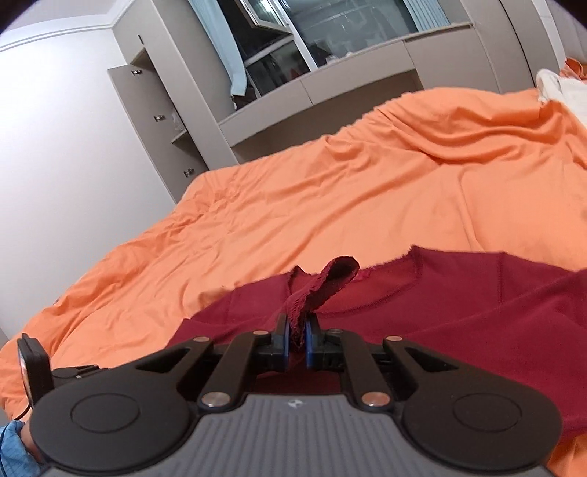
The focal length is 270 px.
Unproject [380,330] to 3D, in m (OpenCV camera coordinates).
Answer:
(0.078, 0.070, 0.242)

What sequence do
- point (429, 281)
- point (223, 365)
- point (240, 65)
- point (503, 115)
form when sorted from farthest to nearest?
point (240, 65) > point (503, 115) > point (429, 281) > point (223, 365)

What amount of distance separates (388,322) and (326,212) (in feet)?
1.151

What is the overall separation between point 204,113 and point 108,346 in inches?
71.06

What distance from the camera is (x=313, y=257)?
0.451 m

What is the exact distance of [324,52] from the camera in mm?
1957

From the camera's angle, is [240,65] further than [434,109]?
Yes

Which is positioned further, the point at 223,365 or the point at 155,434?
the point at 223,365

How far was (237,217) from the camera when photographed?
904mm

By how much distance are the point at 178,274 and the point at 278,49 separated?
226.4cm

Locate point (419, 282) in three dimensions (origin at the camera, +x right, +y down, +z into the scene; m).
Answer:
(0.132, 0.029, 0.273)

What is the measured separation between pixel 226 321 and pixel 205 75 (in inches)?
83.13

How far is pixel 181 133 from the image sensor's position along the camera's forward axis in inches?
76.55

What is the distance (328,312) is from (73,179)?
6.267 ft

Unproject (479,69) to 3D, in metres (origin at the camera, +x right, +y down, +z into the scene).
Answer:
(1.039, -1.056, 1.013)

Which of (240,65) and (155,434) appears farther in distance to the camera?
(240,65)

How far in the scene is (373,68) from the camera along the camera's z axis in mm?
1259

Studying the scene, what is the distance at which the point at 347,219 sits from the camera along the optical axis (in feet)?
1.658

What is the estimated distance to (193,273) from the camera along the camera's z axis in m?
0.647

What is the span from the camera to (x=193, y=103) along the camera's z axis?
173.3 cm

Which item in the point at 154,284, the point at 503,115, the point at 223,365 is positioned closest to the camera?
the point at 223,365

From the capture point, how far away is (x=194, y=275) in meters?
0.632

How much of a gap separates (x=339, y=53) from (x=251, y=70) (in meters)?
0.812
